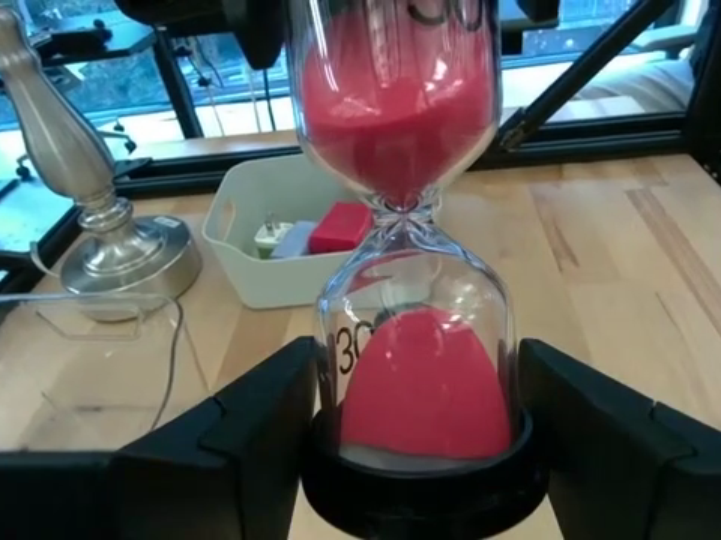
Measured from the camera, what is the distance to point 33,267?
506mm

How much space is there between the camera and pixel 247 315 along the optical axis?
0.43 m

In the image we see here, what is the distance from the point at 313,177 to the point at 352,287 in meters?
0.41

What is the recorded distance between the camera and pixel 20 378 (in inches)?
16.18

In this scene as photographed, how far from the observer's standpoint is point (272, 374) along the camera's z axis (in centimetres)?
8.4

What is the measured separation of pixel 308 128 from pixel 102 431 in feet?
1.16

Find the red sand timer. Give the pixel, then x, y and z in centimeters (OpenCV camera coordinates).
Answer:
(403, 239), at (0.8, -0.6, 9.1)

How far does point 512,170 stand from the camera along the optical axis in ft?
1.86

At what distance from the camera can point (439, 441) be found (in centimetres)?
8.2

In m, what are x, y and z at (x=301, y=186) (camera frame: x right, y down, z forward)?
(-0.059, -0.083, 0.489)

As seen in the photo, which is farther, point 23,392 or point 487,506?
point 23,392

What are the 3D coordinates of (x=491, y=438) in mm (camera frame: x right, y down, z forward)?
(23, 30, 84)

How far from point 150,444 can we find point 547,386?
66mm

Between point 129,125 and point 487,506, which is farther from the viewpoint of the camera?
point 129,125

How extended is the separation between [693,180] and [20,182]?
3.37 m

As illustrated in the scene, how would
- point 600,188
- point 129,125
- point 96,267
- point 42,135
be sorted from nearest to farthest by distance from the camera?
point 42,135 < point 96,267 < point 600,188 < point 129,125

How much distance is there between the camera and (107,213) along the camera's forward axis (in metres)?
0.44

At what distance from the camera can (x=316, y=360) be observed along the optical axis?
0.322 feet
